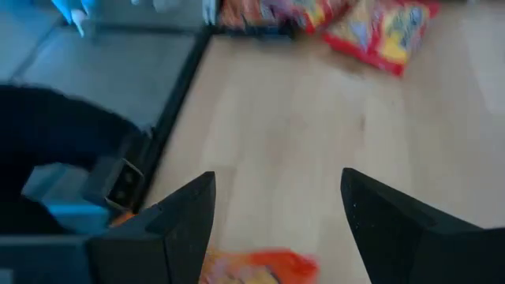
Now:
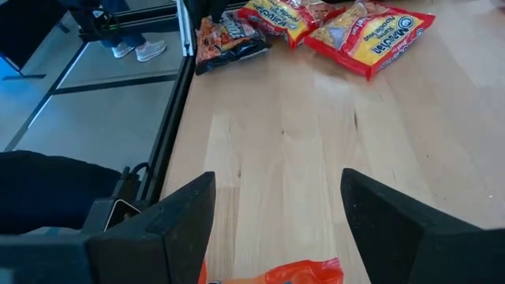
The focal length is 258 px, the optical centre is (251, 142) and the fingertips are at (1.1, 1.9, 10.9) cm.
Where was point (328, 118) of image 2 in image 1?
[335, 114]
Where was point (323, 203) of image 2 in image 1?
[315, 196]
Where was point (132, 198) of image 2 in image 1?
[136, 156]
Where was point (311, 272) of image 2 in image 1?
[291, 261]
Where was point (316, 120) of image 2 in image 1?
[323, 114]
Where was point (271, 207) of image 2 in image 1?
[264, 192]
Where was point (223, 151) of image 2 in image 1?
[227, 129]
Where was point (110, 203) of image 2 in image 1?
[115, 166]
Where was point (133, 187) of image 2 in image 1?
[137, 145]
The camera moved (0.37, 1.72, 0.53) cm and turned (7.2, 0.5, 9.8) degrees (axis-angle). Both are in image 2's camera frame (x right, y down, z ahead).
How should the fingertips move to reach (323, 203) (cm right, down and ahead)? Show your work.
Same point in image 1: (315, 196)
Lens distortion: small
Corrected for the turn = (315, 196) rotated by (-7.2, -0.5, -9.8) degrees = (326, 219)
Disparity in y = 219 - 203 = 16 px
Pixels from centre = 219 - 142 = 77 px
Depth = (focal length * move down - pixels from centre * move ahead) / disparity = (258 * 1.72 - 77 * 0.53) / 16 = (443.76 - 40.81) / 16 = 402.95 / 16 = 25.2 cm
Right of the camera = (x - centre x) * depth / focal length = (323 - 251) * 25.2 / 258 = 7.0 cm
Down from the camera = (y - centre y) * depth / focal length = (203 - 142) * 25.2 / 258 = 6.0 cm
From the fingertips = (right, down, depth) - fingertips = (7.0, 6.0, 25.2) - (1.1, 1.9, 10.9) = (5.9, 4.1, 14.3) cm
Would closing now pinch that exact spot? no
